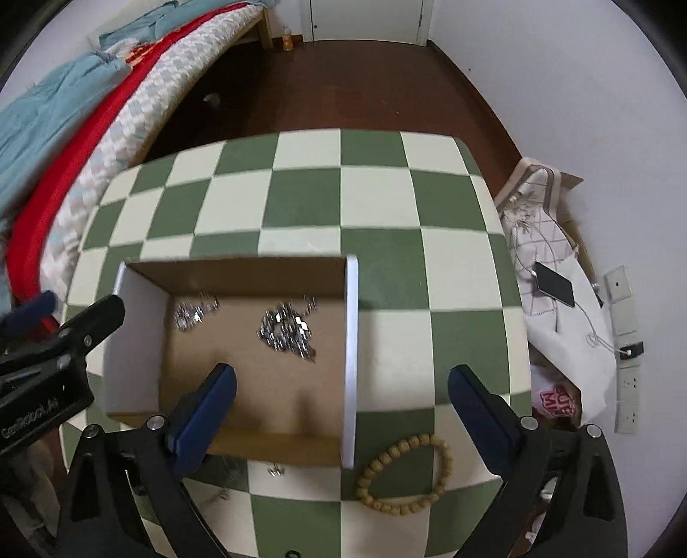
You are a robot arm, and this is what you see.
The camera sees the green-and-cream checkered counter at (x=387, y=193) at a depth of 248 millimetres.
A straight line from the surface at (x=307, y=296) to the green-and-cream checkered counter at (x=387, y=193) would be 130 millimetres long.
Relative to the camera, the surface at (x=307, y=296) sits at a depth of 210 millimetres.
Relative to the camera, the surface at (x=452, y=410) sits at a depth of 184 millimetres.
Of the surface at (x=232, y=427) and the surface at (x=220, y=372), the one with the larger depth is the surface at (x=232, y=427).
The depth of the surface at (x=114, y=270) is 225 millimetres.
